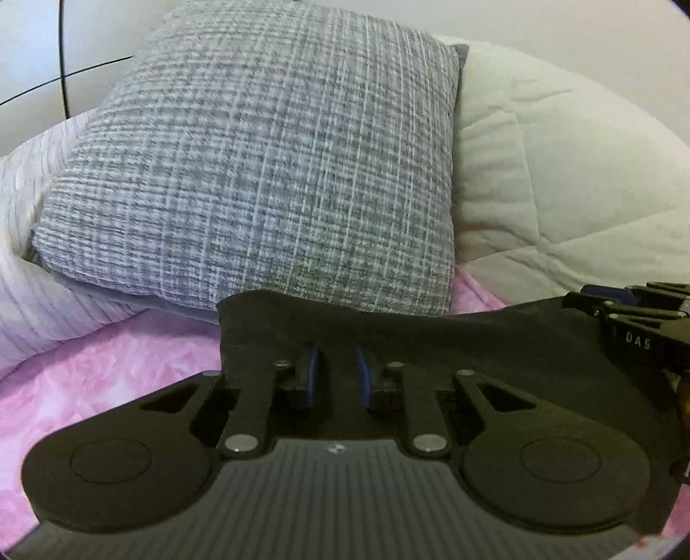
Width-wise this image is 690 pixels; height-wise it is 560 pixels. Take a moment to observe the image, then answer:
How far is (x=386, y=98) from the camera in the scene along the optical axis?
0.24m

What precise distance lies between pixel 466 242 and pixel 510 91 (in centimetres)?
19.4

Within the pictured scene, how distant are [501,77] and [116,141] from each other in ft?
1.32

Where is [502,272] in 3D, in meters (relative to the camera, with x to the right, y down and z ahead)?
(0.182, -0.006, 0.329)

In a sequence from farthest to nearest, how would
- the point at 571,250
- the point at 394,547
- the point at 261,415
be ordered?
the point at 571,250 > the point at 261,415 > the point at 394,547

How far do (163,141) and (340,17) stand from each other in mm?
223

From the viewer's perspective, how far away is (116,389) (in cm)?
23.0

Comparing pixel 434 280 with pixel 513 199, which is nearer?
pixel 434 280

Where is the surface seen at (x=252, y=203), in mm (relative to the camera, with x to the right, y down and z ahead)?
(-60, -52, 213)

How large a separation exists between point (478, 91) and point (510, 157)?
0.10 meters

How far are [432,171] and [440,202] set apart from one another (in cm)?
2.6

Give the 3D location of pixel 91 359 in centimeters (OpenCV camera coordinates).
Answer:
(-24.5, 8.1, 24.3)

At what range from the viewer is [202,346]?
0.28m

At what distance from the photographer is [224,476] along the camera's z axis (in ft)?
0.16

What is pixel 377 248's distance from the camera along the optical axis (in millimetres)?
229

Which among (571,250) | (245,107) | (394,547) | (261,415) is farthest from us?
(571,250)

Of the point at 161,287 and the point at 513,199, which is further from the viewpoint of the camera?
the point at 513,199

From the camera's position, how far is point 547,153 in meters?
0.26

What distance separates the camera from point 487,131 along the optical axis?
304mm

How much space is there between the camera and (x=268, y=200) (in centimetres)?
21.5

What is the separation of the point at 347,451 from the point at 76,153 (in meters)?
0.30

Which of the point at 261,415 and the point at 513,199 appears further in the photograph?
the point at 513,199

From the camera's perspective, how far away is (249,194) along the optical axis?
0.696 ft
